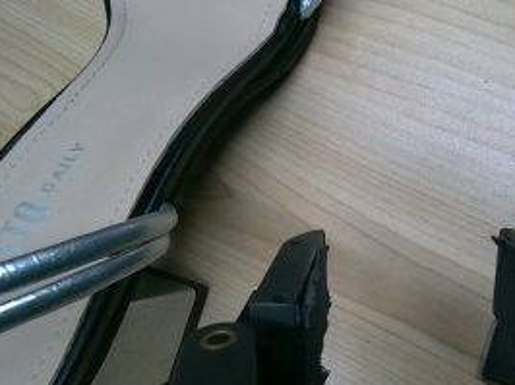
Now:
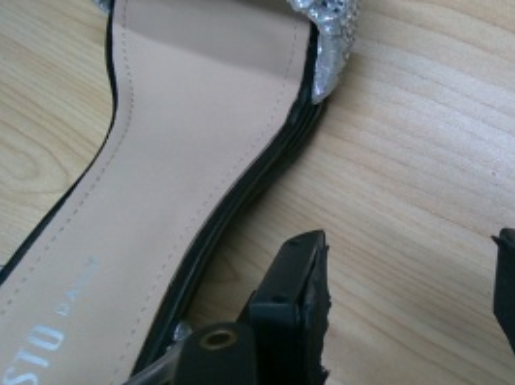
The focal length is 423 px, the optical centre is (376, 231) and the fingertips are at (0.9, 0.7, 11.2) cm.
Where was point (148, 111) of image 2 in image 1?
[140, 25]
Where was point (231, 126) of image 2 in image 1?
[219, 35]
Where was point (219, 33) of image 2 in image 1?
out of view
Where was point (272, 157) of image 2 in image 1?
[260, 63]
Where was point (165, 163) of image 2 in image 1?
[154, 67]
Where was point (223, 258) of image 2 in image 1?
[215, 173]
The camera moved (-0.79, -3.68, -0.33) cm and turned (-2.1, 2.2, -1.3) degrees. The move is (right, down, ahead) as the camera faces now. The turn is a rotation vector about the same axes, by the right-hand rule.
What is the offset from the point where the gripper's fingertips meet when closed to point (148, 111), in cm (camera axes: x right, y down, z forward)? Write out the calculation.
Match in image 1: (140, 25)
Lens distortion: small
With the camera's turn undone = (140, 25) rotated by (2.1, -2.2, 1.3) degrees = (119, -5)
Shift in y = -5 - 111 = -116 px
Pixels from centre = -5 - 231 = -236 px
Depth = (focal length * move down - pixels from centre * move ahead) / shift = (423 * (-3.68) - (-236) * (-0.33)) / (-116) = (-1556.64 - 77.88) / (-116) = -1634.52 / (-116) = 14.1 cm
Right of the camera = (x - centre x) * depth / focal length = (148 - 376) * 14.1 / 423 = -7.6 cm
Down from the camera = (y - centre y) * depth / focal length = (111 - 231) * 14.1 / 423 = -4.0 cm
From the fingertips = (right, down, depth) - fingertips = (-7.6, -4.0, 14.1) - (0.9, 0.7, 11.2) = (-8.5, -4.7, 2.9) cm
Would closing now pinch that exact spot? no
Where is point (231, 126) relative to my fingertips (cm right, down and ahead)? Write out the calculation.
Match in image 1: (219, 35)
Lens distortion: small
With the camera's turn undone = (219, 35) rotated by (2.1, -2.2, 1.3) degrees = (202, 9)
Shift in y = 9 - 126 = -117 px
Pixels from centre = 9 - 231 = -222 px
Depth = (focal length * move down - pixels from centre * move ahead) / shift = (423 * (-3.68) - (-222) * (-0.33)) / (-117) = (-1556.64 - 73.26) / (-117) = -1629.9 / (-117) = 13.9 cm
Right of the camera = (x - centre x) * depth / focal length = (231 - 376) * 13.9 / 423 = -4.8 cm
Down from the camera = (y - centre y) * depth / focal length = (126 - 231) * 13.9 / 423 = -3.5 cm
From the fingertips = (right, down, depth) - fingertips = (-4.8, -3.5, 13.9) - (0.9, 0.7, 11.2) = (-5.7, -4.2, 2.7) cm
Would closing now pinch that exact spot? no
